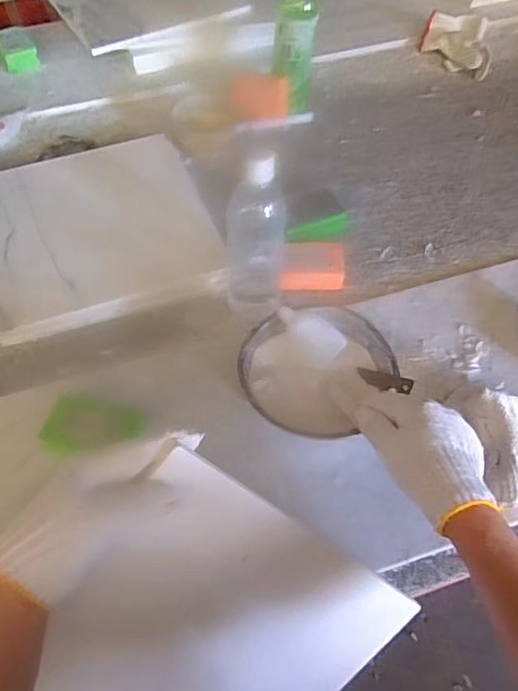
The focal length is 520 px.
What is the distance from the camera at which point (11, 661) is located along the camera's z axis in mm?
282

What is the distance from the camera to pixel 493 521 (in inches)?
15.06

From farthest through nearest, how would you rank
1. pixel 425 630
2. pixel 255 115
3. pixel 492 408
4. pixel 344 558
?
pixel 425 630
pixel 255 115
pixel 492 408
pixel 344 558

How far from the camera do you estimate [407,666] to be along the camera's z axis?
1.149 m

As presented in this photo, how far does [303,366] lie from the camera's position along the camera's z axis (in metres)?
0.582

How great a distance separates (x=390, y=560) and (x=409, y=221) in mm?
484

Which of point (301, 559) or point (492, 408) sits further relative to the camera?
point (492, 408)

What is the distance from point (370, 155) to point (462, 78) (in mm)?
278

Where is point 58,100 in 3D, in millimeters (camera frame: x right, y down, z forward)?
(-347, -413, 902)

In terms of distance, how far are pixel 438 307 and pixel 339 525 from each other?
315 millimetres

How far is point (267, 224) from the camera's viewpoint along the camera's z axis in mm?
557

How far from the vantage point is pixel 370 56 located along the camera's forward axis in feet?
3.307

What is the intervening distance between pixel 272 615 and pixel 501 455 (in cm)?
27.5

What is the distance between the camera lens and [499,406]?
0.533 m

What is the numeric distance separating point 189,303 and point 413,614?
1.396ft

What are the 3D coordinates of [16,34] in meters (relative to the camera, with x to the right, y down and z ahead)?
(-0.445, -0.559, 0.964)

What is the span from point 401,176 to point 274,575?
64.4cm

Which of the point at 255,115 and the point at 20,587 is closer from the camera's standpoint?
the point at 20,587

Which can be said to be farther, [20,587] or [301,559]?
[301,559]

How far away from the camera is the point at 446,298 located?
2.246 feet

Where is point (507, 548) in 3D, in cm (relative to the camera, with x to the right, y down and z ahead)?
(17.3, 14.4, 36.8)

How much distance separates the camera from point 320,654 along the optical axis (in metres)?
0.459

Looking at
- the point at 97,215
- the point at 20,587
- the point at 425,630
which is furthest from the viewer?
the point at 425,630
